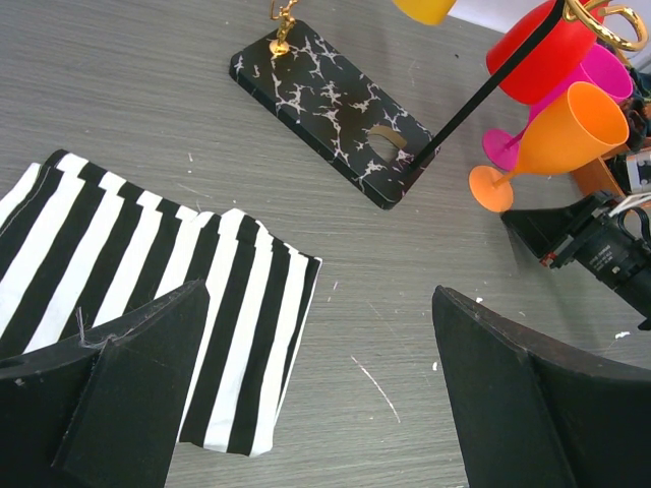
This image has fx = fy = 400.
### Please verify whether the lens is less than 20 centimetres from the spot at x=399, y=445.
No

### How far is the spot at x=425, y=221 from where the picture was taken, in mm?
Around 494 millimetres.

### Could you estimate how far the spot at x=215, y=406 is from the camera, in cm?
The camera is 32.7 centimetres from the spot at x=215, y=406.

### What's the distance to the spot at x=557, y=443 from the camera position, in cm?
About 7.1 centimetres from the camera.

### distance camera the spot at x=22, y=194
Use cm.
34.2 centimetres or so.

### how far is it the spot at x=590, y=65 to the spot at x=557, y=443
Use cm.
It's about 55.5 centimetres.

